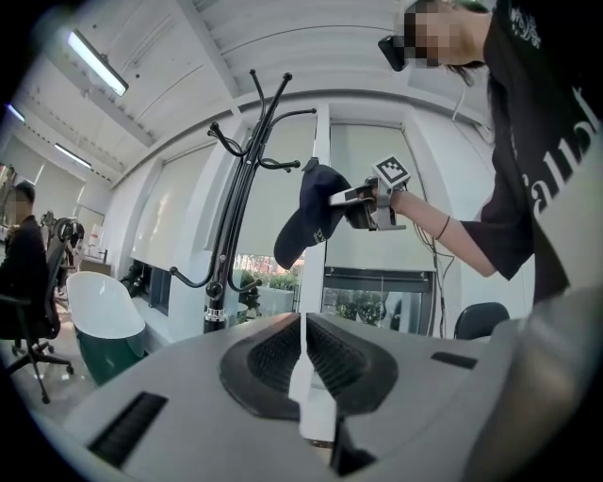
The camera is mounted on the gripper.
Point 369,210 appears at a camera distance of 0.306 m.
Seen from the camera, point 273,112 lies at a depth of 0.425 m.
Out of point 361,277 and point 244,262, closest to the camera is point 361,277.
